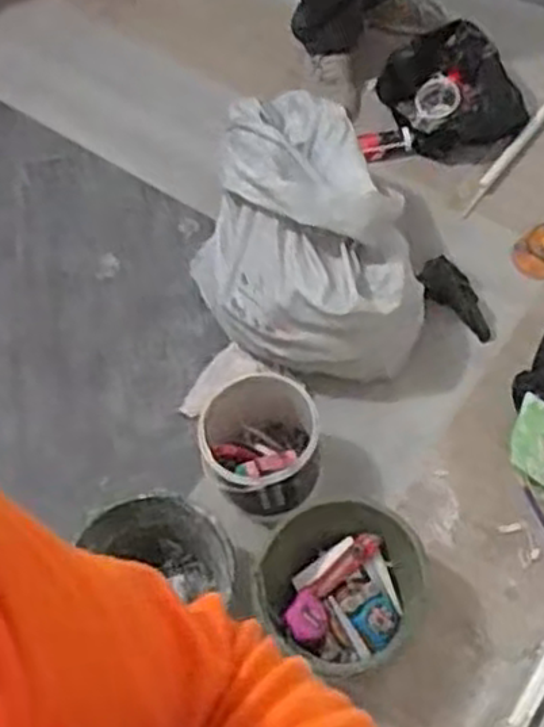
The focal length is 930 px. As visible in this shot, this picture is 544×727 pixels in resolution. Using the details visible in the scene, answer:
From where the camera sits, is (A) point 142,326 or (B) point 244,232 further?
(A) point 142,326

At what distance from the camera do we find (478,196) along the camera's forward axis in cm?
175.7

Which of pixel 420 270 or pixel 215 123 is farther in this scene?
pixel 215 123

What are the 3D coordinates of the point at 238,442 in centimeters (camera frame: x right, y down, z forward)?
(-4.8, 11.9, 144.5)

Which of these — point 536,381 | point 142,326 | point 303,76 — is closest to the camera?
point 536,381

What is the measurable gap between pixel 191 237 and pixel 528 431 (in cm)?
68.6

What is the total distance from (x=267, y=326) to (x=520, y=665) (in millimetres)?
641

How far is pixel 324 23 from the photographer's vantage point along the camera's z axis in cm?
178.1

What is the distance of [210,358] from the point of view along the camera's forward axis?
1624mm

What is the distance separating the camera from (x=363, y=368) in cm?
154.3

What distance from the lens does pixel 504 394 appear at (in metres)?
1.529

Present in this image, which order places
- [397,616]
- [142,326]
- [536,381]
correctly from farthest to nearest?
[142,326] → [536,381] → [397,616]

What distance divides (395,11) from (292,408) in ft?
3.188

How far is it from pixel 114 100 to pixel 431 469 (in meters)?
0.983

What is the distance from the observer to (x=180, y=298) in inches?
65.40

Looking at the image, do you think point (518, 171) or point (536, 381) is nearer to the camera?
point (536, 381)

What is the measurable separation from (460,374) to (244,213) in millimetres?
455

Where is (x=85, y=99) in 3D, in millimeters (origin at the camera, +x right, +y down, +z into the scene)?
(-373, -535, 1900)

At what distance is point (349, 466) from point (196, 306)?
0.388 m

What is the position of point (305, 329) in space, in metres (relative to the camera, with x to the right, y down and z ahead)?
(0.054, -0.054, 1.469)

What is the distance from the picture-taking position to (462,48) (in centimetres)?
171.6

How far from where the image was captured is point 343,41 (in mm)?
1804

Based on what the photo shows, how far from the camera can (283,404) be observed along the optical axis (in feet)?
4.704
